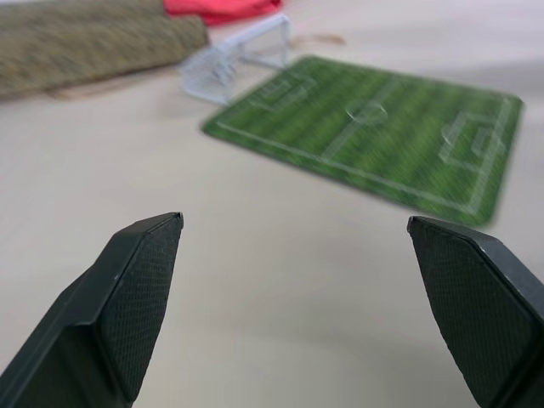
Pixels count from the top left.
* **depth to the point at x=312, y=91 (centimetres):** 36.1
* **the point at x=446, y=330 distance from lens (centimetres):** 8.1
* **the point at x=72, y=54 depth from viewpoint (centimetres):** 38.0
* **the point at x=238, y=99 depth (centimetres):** 35.4
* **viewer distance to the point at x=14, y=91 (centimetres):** 37.1
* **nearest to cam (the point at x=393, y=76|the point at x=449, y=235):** point at x=449, y=235
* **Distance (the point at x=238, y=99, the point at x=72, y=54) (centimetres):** 20.6
